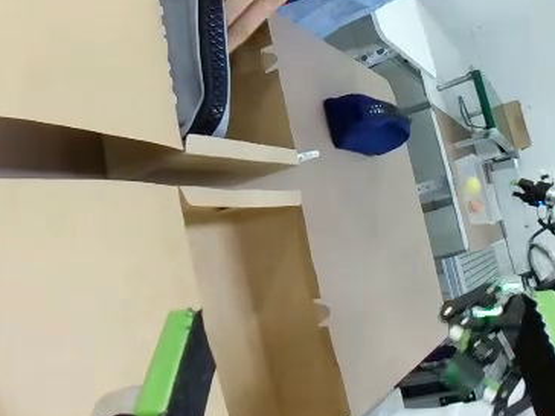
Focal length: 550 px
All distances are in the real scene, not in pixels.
Operator: Please determine how far apart the spot at (389,127) and the spot at (259,92) are.
Robot: ~41.3 centimetres.
Operator: What is the Euclidean distance between the spot at (101,55) and the spot at (381,206)?
Robot: ~72.5 centimetres.
Operator: When you look at this photo, can you tell me which of the two, the spot at (398,201) or the spot at (272,392), is positioned farther away from the camera that took it?
Robot: The spot at (398,201).
Operator: What's the distance to the spot at (101,55) from the camera position?
Robot: ~33.6 centimetres.
